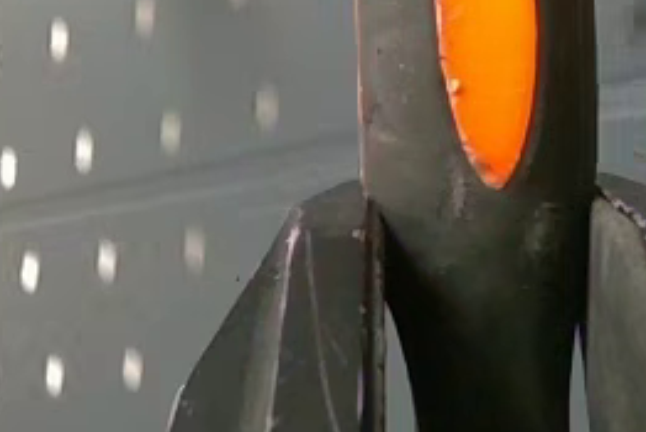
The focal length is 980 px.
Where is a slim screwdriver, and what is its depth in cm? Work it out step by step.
Pixel: (467, 28)
Edges: (376, 206), (593, 199)
Apparent size = sqrt((593 - 376)**2 + (206 - 199)**2) = 217 px
True size ~ 2.0 cm
Depth = focal length * true size / apparent size = 980 * 2.0 / 217 = 9.0 cm
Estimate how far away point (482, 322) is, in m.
0.087
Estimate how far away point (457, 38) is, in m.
0.087
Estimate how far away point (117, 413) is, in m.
0.206
